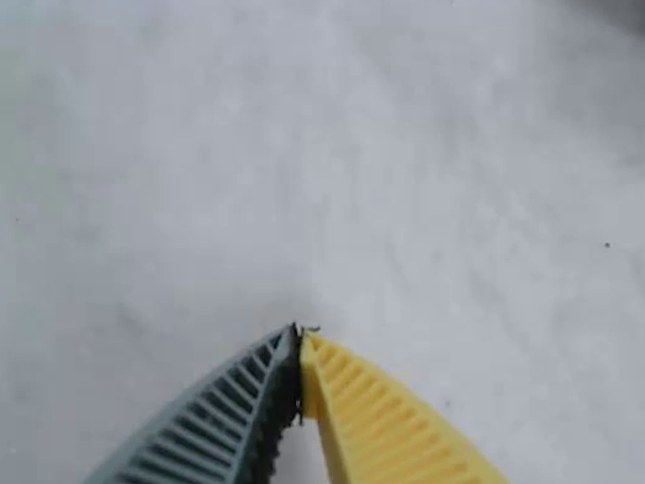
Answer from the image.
[request] What's the distance from my viewpoint to pixel (117, 257) in meters? Leave out the unit.
[reply] 0.154
[request] Are the camera and pixel (137, 70) separated by more than 0.13 m? Write 1 for yes and 0 for no.
[reply] 1
[request] I'd like the distance from the camera to pixel (136, 387). Measure in meters. Leave out the unit.
[reply] 0.147
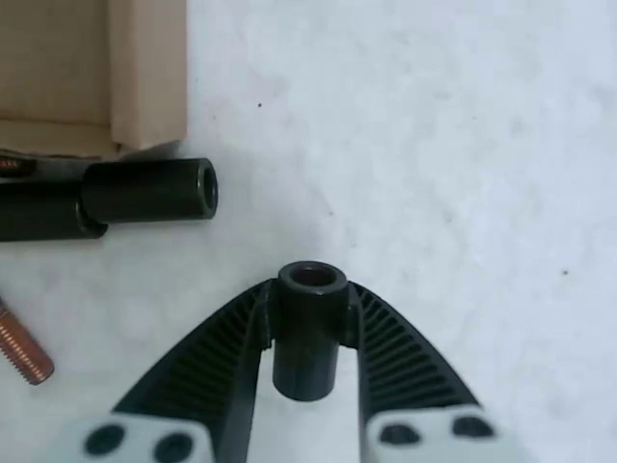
[request] What's the distance from my viewpoint to pixel (55, 279) in meters? Leave out the unit.
[reply] 0.147
[request] Are the camera and pixel (186, 96) separated by more than 0.083 m? Write 1 for yes and 0 for no.
[reply] 1
[request] I'd like the distance from the camera to pixel (424, 356). Measure in meters. Leave out the unit.
[reply] 0.098
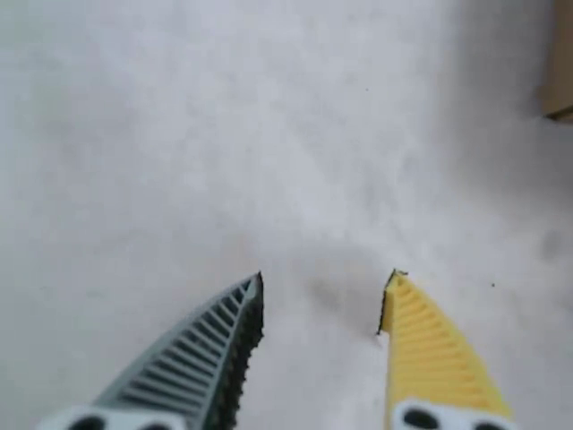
[request] What's the distance from my viewpoint to pixel (300, 284) in meters? Leave out the unit.
[reply] 0.142
[request] Are the camera and pixel (265, 146) separated by more than 0.18 m? Write 1 for yes and 0 for no.
[reply] 0
[request] I'd like the distance from the camera to pixel (501, 251). Measure in meters. Leave out the unit.
[reply] 0.137
